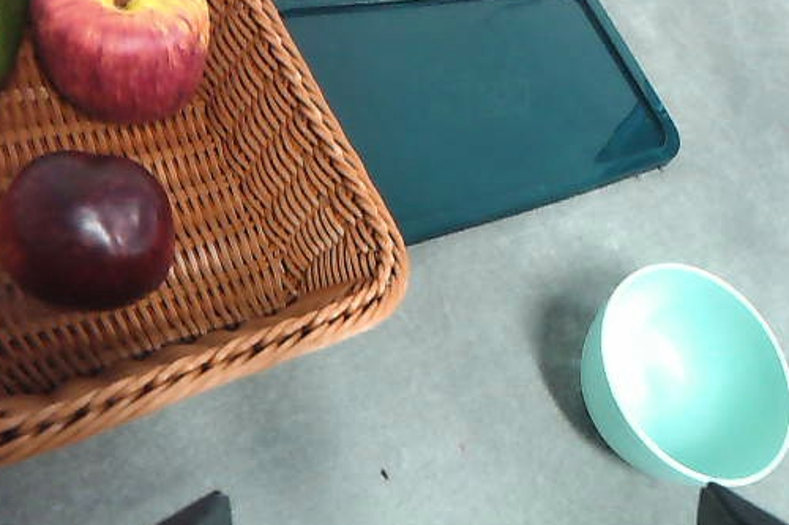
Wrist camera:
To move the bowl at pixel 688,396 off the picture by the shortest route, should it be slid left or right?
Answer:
right
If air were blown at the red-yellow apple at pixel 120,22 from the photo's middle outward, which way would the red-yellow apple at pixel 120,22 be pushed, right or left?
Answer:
left
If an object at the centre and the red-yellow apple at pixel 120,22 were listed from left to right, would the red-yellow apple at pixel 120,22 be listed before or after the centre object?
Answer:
before
